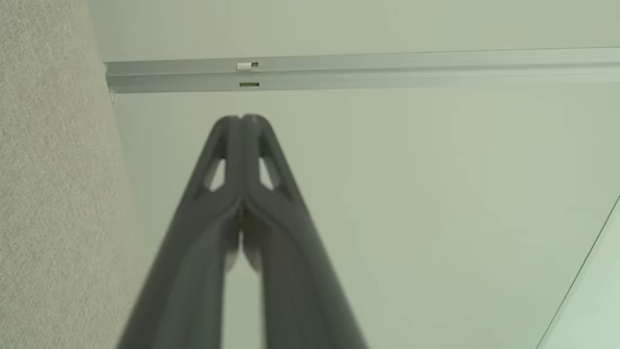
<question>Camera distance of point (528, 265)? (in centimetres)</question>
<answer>99.4</answer>
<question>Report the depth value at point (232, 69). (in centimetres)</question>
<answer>66.6</answer>
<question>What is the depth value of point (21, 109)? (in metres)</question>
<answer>0.235</answer>
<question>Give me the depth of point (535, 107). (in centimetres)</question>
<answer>73.1</answer>
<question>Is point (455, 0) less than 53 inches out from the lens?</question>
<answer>yes</answer>
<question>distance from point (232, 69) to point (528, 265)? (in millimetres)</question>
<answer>692</answer>
